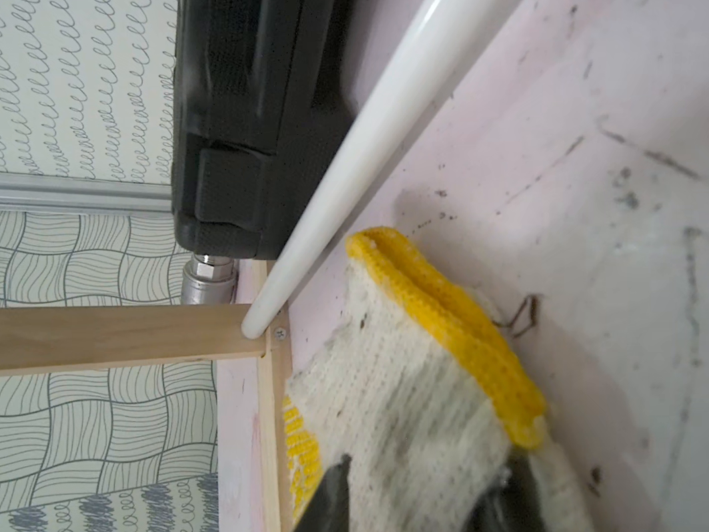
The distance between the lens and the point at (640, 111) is 7 centimeters.
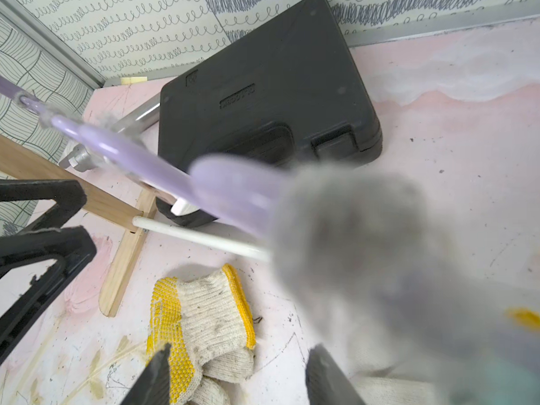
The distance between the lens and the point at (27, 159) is 25 centimeters.
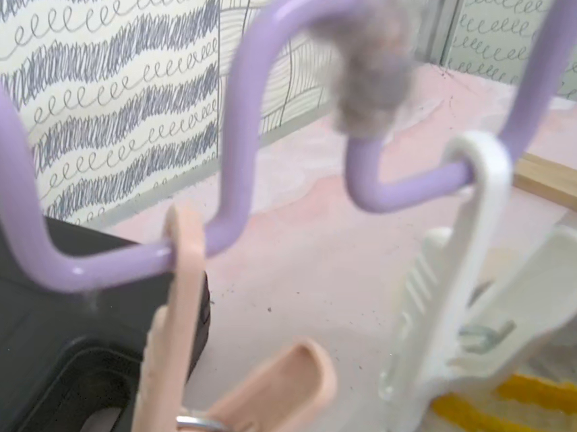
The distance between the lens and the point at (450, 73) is 65 centimeters.
